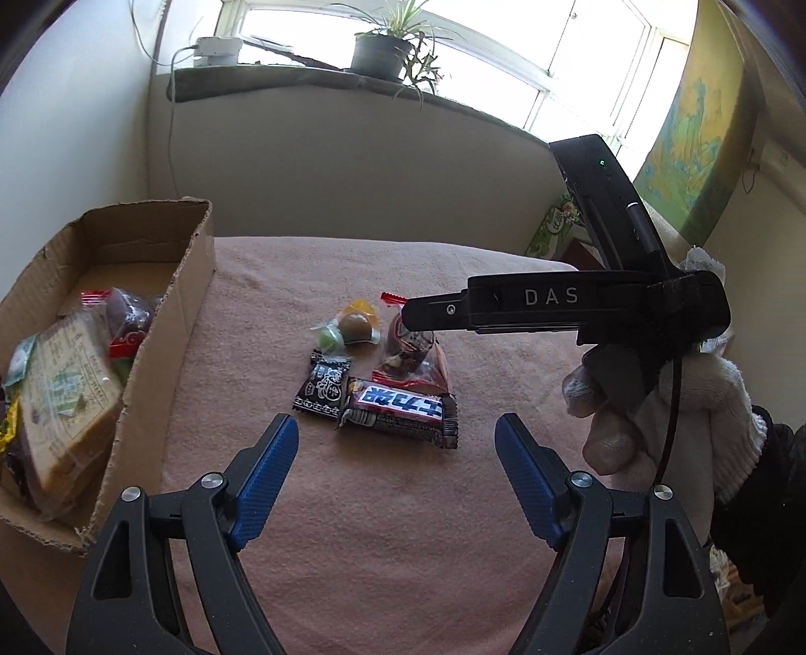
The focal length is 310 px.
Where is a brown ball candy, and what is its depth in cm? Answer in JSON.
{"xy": [353, 326], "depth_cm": 22.7}
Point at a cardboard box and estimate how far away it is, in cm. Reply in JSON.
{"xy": [166, 323], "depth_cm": 13.5}
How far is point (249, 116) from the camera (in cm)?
47.4
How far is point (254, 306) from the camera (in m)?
0.228
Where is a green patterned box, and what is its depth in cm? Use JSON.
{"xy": [557, 226], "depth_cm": 88.9}
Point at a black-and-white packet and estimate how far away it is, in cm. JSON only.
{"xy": [323, 386], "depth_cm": 18.9}
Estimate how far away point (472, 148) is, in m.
0.686
